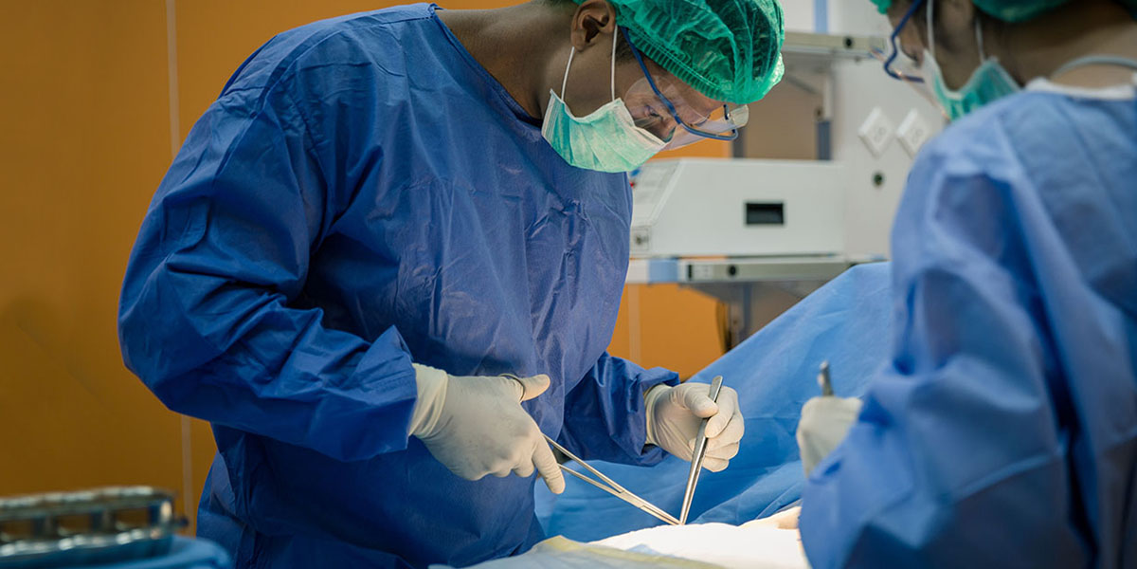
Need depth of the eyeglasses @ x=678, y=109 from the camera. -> 4.8 ft
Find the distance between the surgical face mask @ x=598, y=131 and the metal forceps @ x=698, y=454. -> 1.4 ft
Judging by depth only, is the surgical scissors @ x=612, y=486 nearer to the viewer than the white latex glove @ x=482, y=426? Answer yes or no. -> no
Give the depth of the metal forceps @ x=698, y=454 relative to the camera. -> 5.3 ft
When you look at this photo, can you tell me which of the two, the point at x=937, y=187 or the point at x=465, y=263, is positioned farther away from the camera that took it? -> the point at x=465, y=263
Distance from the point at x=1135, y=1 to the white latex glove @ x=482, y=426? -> 2.3 ft
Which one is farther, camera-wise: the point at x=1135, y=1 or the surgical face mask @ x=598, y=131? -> the surgical face mask @ x=598, y=131
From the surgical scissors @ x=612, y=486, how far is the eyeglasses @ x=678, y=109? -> 1.5 ft
